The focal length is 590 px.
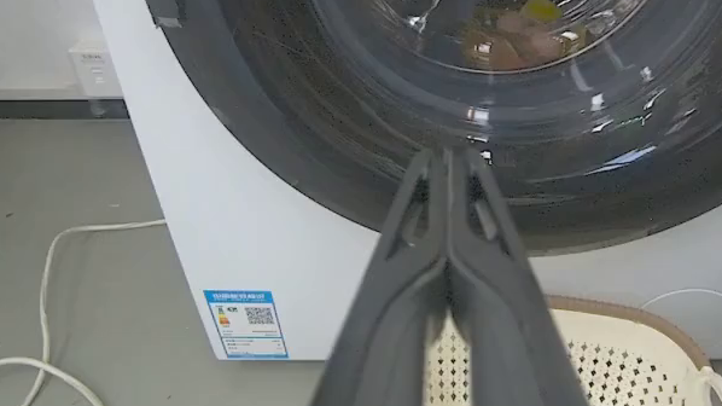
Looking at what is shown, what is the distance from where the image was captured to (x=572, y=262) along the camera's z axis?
54.0cm

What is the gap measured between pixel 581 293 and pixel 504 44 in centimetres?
26.6

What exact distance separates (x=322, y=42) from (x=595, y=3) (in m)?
0.210

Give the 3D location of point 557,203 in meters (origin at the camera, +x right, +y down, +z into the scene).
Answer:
(0.153, 0.002, 0.448)

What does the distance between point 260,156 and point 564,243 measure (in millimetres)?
252

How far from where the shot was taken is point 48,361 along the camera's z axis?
0.777m

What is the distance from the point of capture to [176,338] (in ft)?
2.537

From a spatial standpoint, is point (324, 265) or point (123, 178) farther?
point (123, 178)

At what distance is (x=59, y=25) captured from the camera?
3.599 feet

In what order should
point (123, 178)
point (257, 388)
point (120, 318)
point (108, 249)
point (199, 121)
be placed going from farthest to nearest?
1. point (123, 178)
2. point (108, 249)
3. point (120, 318)
4. point (257, 388)
5. point (199, 121)

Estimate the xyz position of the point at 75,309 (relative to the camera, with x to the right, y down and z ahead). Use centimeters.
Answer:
(-36.6, 13.5, 83.8)

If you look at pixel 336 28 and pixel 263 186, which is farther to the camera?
pixel 263 186

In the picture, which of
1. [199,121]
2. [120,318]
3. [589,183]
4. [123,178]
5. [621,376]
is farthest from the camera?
[123,178]

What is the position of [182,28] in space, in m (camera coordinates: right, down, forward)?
(-0.121, -0.119, 0.410)

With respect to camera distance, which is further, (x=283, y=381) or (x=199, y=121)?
(x=283, y=381)

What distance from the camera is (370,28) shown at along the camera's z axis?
1.472ft

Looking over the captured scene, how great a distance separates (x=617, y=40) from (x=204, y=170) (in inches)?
14.17

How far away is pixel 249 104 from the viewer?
1.449 feet

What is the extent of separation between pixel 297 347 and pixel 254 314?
0.064 meters

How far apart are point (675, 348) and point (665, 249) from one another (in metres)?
0.088

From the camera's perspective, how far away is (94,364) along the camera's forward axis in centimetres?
76.3

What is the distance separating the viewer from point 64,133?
119.2cm

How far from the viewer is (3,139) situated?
3.957 feet
